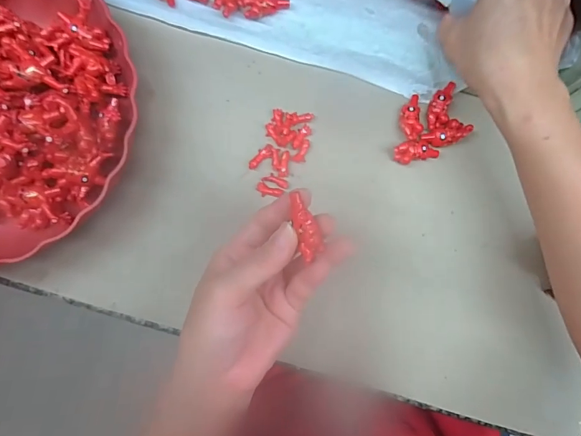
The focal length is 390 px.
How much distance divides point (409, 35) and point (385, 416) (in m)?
0.32

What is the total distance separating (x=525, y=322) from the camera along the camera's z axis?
0.32m

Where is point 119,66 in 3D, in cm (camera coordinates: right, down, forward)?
(-14.2, -12.5, 33.2)

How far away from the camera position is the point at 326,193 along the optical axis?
1.097 feet

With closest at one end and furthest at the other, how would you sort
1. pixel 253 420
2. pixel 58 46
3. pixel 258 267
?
pixel 258 267 → pixel 253 420 → pixel 58 46

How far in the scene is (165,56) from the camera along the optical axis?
1.133ft

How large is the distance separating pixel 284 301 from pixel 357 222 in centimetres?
11.5

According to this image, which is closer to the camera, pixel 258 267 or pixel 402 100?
pixel 258 267

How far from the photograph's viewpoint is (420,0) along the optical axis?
0.33 metres

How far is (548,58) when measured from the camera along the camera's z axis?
251 millimetres

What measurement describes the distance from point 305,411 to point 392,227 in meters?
0.17

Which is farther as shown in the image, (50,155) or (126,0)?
(126,0)

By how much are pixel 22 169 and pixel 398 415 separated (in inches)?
13.77

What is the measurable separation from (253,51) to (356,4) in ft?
0.32

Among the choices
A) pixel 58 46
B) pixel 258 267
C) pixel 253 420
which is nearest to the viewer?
pixel 258 267

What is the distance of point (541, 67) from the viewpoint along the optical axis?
24.8 centimetres

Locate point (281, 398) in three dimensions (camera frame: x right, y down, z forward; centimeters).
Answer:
(-0.6, 14.1, 30.0)

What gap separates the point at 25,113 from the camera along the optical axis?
0.945 ft

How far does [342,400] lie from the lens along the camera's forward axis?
31.0 centimetres

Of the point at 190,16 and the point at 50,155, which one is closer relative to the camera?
the point at 50,155

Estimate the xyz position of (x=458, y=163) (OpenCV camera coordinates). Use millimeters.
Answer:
(145, -46, 329)

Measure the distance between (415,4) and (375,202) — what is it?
17.2cm

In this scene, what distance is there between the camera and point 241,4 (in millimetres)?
329
